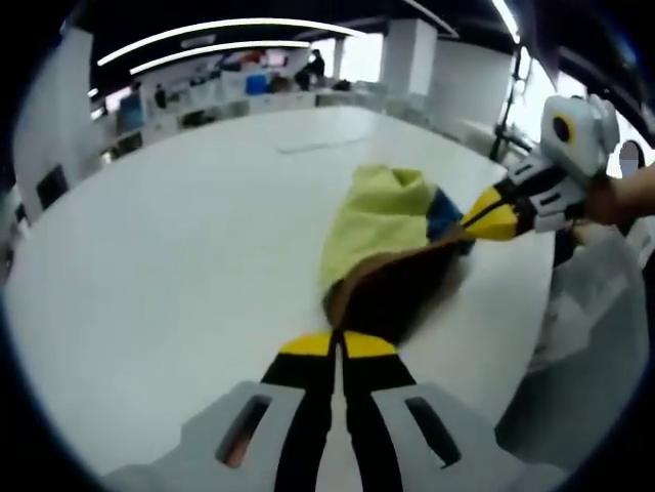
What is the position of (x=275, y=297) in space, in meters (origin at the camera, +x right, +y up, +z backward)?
(-0.056, -0.054, -0.195)

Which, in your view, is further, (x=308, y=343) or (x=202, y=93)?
(x=202, y=93)

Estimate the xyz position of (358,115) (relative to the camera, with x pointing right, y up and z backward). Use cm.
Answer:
(11.3, 60.1, -92.8)

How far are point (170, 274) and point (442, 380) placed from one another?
0.298m

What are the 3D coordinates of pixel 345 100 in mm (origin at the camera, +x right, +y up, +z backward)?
(127, 1751, -2353)

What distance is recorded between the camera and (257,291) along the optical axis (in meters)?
0.197

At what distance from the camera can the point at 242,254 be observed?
0.755 ft

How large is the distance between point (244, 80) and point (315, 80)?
88.0cm

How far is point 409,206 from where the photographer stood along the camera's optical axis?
0.212 metres

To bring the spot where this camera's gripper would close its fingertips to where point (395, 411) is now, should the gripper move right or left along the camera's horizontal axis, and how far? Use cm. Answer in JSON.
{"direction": "right", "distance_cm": 2.0}

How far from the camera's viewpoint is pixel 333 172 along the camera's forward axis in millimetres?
399

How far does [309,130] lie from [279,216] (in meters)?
0.466

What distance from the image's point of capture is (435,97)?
3800 mm

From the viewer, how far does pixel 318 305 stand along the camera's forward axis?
19.0 centimetres

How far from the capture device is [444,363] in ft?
0.497

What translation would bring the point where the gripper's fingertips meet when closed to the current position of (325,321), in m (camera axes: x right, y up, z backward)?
(-0.006, -0.020, -0.055)

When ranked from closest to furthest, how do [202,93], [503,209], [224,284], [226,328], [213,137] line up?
[503,209] → [226,328] → [224,284] → [213,137] → [202,93]

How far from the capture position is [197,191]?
32.8 cm

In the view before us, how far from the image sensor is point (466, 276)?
0.229 m

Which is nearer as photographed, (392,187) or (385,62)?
(392,187)

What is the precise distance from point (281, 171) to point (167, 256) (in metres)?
0.257

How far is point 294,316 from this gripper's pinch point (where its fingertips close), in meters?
0.069

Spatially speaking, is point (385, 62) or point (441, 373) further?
point (385, 62)

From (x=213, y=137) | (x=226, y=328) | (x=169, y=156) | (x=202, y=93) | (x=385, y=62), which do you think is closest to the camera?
(x=226, y=328)

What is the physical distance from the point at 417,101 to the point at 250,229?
3855 mm

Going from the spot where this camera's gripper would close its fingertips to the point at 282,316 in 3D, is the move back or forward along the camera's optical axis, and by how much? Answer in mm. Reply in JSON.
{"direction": "forward", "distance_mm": 57}

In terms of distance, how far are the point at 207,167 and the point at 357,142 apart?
39.5 centimetres
